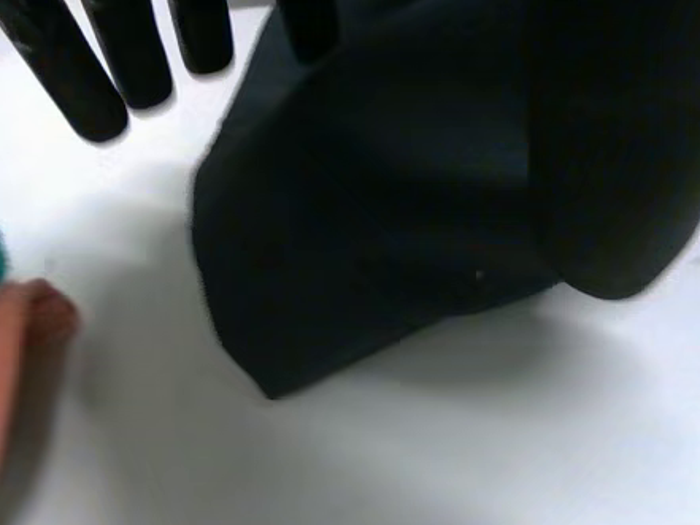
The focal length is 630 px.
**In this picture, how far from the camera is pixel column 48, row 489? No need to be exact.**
approx. 19 cm

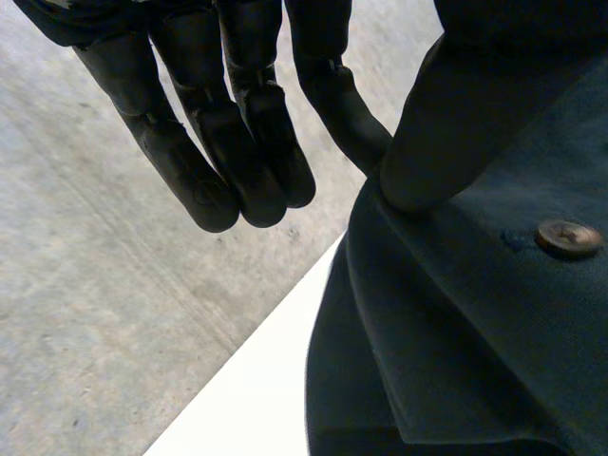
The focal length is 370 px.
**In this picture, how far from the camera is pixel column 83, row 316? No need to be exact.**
approx. 50 cm

